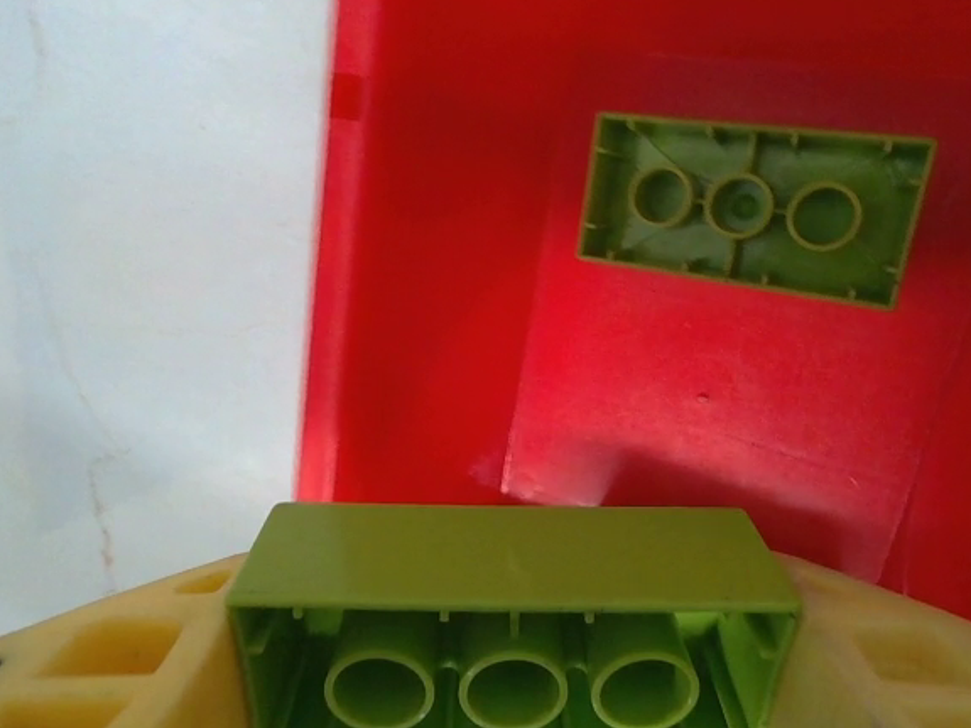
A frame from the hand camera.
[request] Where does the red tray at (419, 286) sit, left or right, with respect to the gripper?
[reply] left
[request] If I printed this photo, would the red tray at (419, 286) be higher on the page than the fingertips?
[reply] yes
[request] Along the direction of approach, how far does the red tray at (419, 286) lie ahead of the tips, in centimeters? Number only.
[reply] 5.1
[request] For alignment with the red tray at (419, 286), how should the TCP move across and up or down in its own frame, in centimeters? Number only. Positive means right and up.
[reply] [-1.8, 2.6]
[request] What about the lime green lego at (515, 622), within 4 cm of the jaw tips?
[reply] yes
